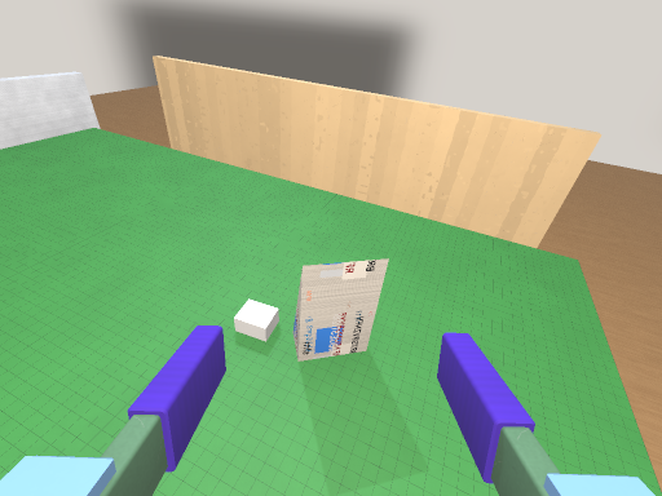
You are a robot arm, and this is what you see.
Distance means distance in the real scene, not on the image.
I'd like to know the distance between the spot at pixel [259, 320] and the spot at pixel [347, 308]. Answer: about 9 cm
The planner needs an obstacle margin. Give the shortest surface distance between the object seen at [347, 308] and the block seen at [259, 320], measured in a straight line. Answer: about 2 cm
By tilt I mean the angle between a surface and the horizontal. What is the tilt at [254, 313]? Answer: about 0°
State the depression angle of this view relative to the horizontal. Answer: about 36°
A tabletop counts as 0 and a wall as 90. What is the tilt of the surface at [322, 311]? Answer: about 90°
